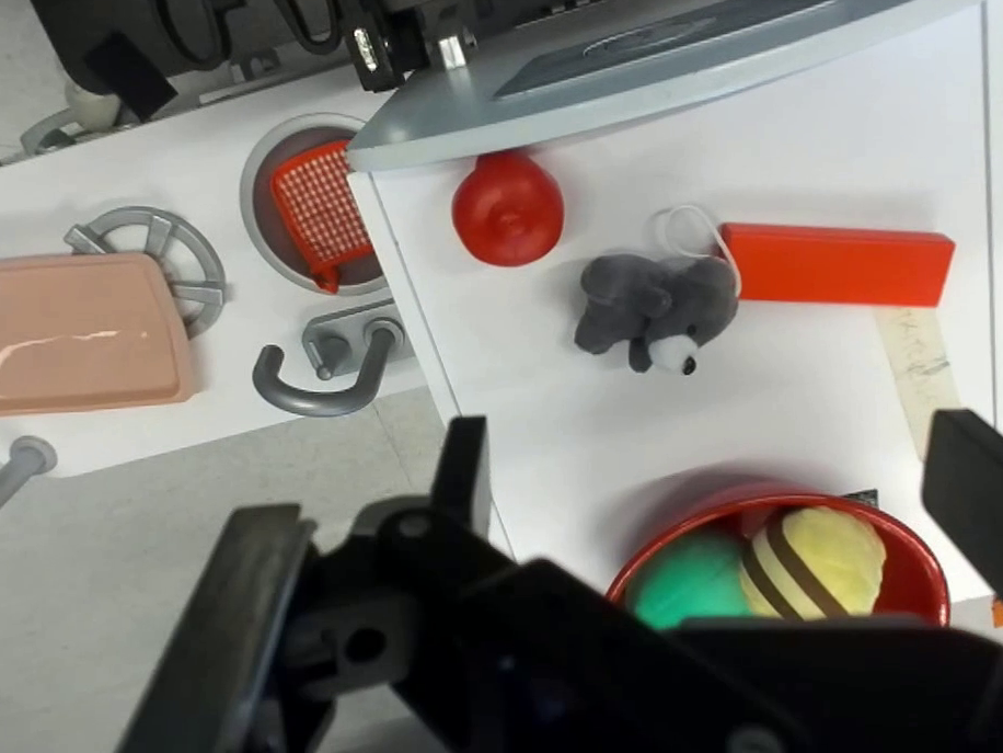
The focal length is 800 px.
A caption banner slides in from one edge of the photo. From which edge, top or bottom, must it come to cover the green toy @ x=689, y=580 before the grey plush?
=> bottom
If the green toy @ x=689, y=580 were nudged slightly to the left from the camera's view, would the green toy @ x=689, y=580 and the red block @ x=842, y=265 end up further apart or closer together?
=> further apart
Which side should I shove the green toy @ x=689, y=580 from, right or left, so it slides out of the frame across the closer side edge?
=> left
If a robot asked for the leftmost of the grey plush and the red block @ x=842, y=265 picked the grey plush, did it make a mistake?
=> no
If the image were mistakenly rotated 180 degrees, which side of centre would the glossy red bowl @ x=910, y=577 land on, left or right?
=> left
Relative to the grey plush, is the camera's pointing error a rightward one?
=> no
